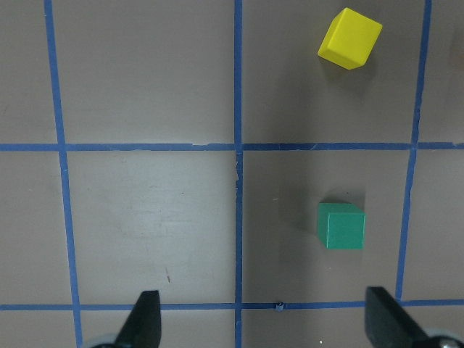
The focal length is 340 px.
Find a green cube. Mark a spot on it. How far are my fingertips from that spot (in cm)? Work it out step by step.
Where the fingertips would meet: at (260, 295), depth: about 16.0 cm
Green cube: at (341, 220), depth: about 42.8 cm
Forward = object depth - fingertip depth = 42.8 - 16.0 = 26.8 cm
Right of the fingertips: about 12.4 cm
Down from the fingertips: about 0.0 cm
Distance = sqrt(forward^2 + right^2 + down^2) = sqrt(26.8^2 + 12.4^2 + 0.0^2) = 29.5 cm
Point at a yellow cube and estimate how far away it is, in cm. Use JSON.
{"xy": [353, 32], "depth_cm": 38.4}
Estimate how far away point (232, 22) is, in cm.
42.8
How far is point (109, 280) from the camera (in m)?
0.490
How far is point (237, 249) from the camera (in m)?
0.485
